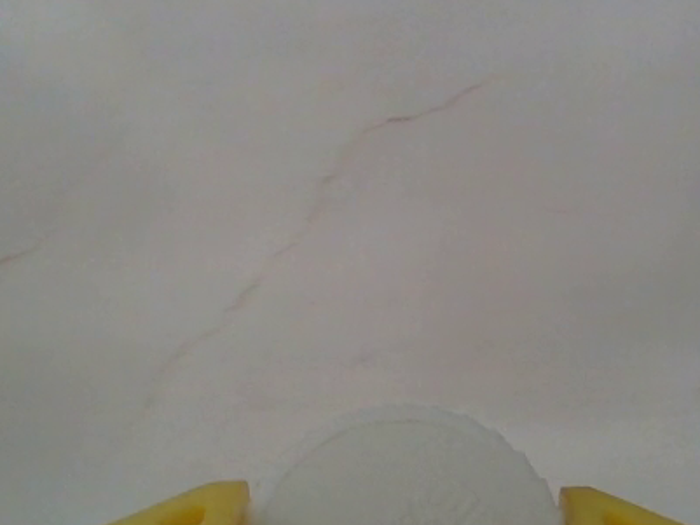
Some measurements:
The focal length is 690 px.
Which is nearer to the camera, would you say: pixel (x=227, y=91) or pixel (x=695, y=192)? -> Pixel (x=695, y=192)
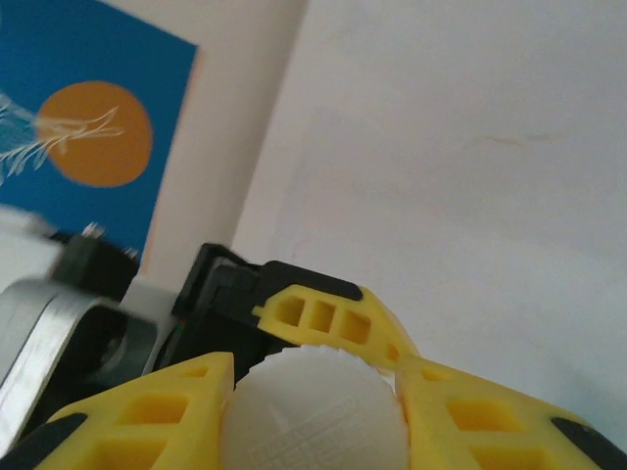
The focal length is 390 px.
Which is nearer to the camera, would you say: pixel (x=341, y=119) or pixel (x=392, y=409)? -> Pixel (x=392, y=409)
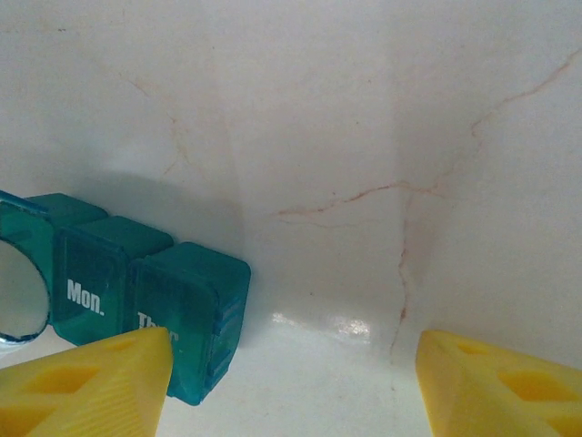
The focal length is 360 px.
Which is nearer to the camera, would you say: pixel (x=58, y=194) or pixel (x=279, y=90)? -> Pixel (x=279, y=90)
